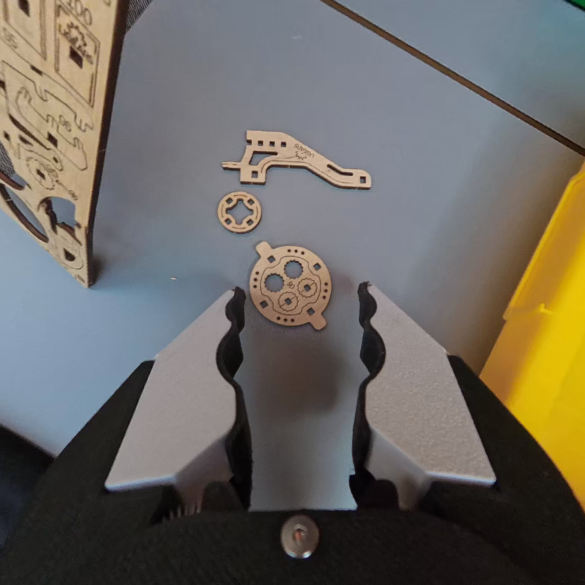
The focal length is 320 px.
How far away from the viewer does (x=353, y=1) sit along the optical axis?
0.21 m

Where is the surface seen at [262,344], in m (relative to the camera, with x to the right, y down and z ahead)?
(-0.014, 0.027, 0.156)

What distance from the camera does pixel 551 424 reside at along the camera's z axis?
145 millimetres

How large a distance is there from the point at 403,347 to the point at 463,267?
0.10 m

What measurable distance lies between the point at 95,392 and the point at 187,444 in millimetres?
109

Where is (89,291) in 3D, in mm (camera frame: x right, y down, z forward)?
(-98, 2, 160)

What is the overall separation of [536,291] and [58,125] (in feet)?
0.56

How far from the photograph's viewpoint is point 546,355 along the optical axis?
107 mm

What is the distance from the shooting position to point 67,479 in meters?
0.06

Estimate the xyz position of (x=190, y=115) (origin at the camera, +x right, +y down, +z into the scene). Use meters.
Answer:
(-0.053, -0.093, 0.181)

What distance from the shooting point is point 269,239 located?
167 millimetres

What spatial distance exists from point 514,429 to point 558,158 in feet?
0.61

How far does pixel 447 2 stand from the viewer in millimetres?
213

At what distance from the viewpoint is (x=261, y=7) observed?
0.20 meters

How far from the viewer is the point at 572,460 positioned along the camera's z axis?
0.14 meters

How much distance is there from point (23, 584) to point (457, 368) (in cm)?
9.8

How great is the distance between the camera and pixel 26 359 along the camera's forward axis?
15.2cm
